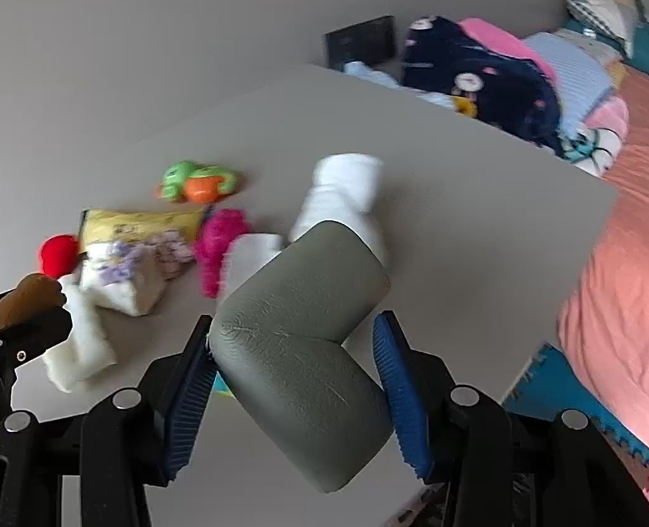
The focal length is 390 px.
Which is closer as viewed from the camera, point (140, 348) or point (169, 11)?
point (140, 348)

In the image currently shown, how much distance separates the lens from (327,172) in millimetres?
248

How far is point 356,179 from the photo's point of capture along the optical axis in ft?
0.794

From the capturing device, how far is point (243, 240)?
0.263 metres

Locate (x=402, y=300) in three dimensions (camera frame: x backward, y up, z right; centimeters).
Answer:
(-25.7, -2.5, 5.3)

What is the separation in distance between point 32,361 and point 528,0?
1.501 m

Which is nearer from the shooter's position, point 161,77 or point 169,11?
point 169,11

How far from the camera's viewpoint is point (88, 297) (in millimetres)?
272

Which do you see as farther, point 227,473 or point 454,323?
point 454,323

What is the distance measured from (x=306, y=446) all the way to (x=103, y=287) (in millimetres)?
236

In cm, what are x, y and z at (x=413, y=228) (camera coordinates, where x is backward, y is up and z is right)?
(-30.0, 2.7, 7.1)

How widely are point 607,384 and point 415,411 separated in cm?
94.3

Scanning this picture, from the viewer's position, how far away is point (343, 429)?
94 millimetres

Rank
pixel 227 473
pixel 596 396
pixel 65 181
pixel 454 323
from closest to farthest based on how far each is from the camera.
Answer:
pixel 227 473, pixel 454 323, pixel 65 181, pixel 596 396

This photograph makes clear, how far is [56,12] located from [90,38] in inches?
2.24

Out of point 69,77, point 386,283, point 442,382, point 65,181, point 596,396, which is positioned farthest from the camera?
point 596,396

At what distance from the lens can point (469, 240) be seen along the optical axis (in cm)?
28.5

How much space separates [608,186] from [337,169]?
285 mm

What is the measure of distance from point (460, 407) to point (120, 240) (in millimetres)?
271

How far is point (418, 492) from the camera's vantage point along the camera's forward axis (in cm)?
17.7

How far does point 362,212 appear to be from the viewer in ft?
0.801

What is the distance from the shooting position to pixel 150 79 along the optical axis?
413mm

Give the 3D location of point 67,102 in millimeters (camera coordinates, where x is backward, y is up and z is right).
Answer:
(-355, 186, -303)
